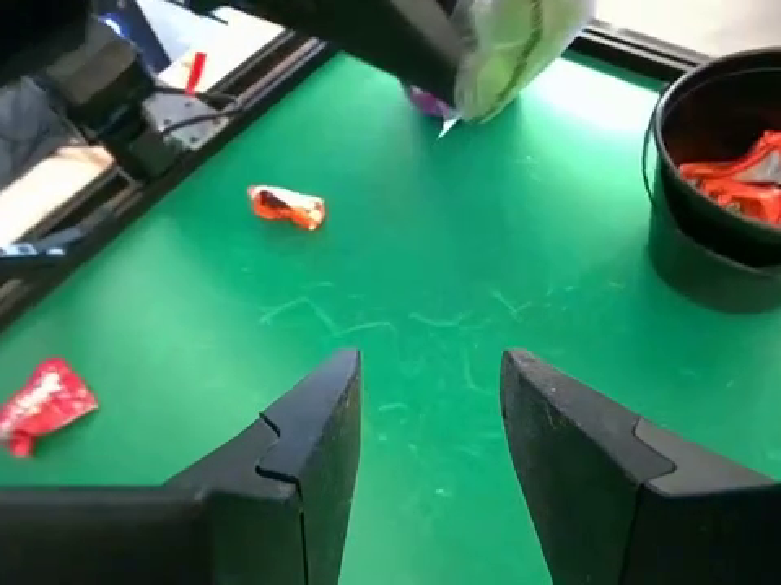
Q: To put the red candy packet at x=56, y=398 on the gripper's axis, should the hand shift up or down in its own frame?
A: Down
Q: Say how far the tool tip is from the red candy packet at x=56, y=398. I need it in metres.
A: Around 0.424 metres
